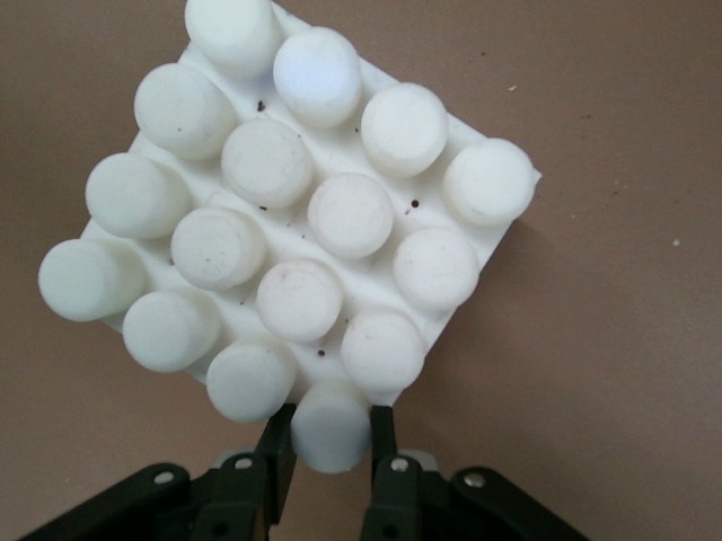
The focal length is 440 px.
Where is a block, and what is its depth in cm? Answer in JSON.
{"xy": [299, 216], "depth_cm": 14.5}
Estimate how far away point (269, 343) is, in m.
0.14
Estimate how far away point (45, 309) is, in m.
0.23
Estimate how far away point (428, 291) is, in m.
0.13
